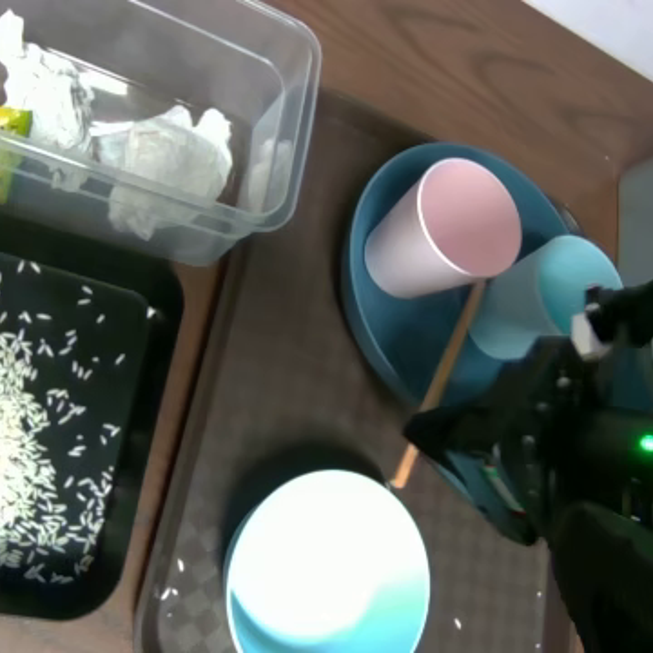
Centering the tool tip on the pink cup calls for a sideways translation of four inches right.
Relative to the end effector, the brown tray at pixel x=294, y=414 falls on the right.
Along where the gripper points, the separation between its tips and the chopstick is ten inches.
